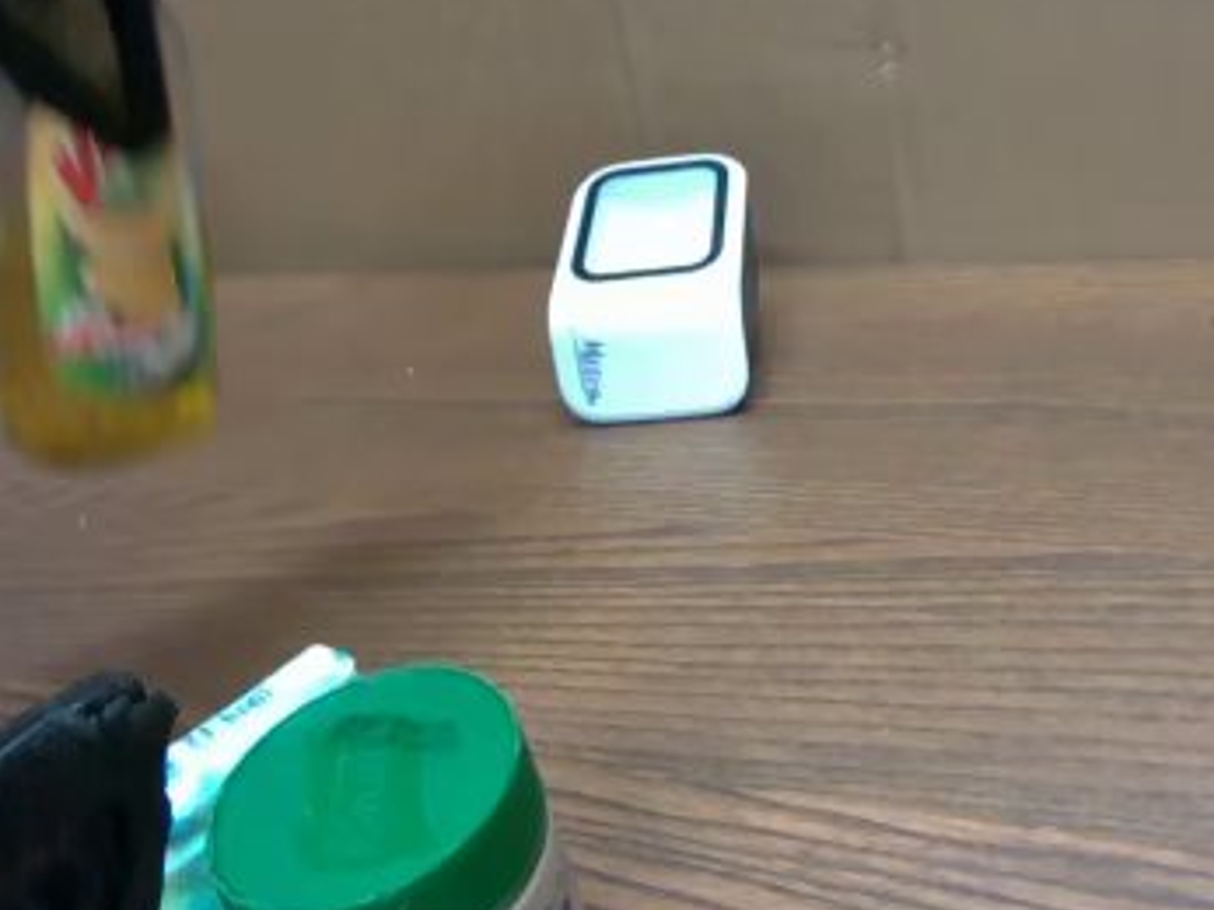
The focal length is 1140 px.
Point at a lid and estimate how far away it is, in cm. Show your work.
Position in the image: (376, 831)
Endpoints: (218, 812), (544, 812)
Size in pixels = 544 − 218 = 326 px
True size ≈ 6.6 cm
Distance from the camera = focal length × true size ÷ size in pixels = 1140 × 6.6 ÷ 326 = 23.1 cm
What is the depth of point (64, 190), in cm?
30.1
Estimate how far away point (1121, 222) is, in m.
0.604
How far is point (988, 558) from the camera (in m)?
0.403
